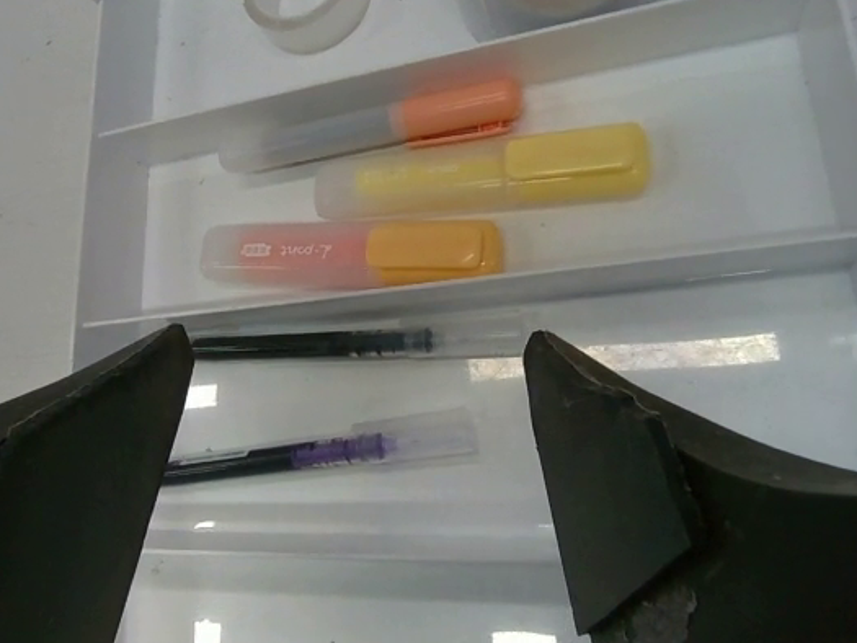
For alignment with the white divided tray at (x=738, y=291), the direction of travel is right.
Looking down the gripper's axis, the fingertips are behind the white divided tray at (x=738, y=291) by 1.6 inches.
